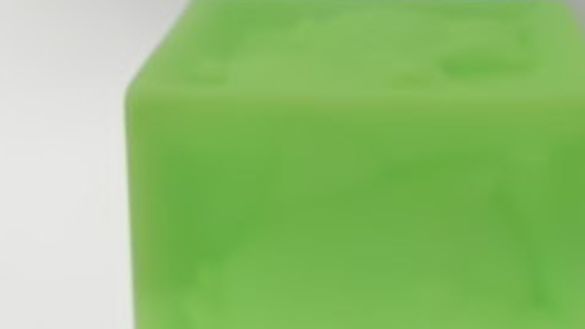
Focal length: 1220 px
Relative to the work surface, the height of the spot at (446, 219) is 0.105 m.
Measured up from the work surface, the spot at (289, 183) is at 0.106 m.
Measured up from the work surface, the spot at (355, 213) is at 0.105 m.
